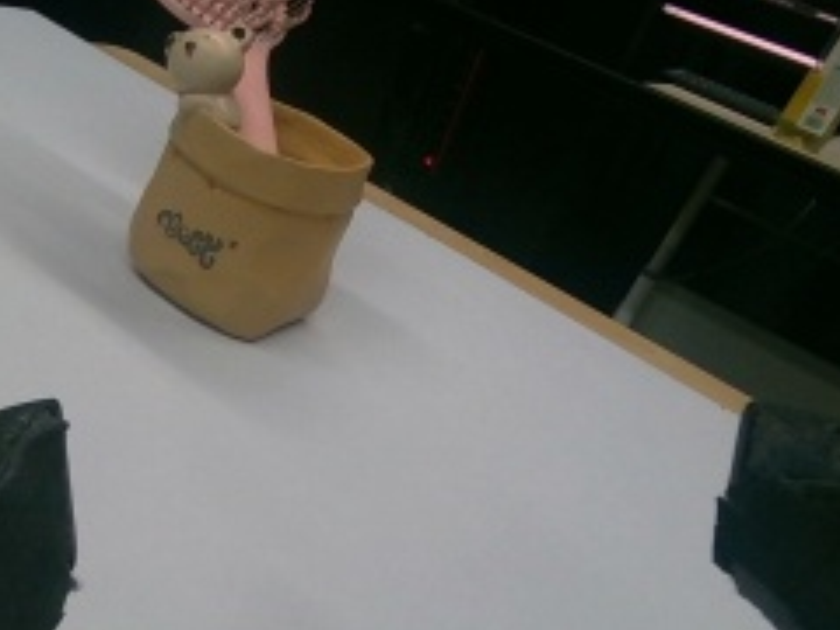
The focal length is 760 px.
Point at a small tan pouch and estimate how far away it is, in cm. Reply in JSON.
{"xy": [243, 218], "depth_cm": 27.9}
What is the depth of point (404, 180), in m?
1.965
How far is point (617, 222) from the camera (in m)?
1.661
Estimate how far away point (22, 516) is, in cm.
7.7
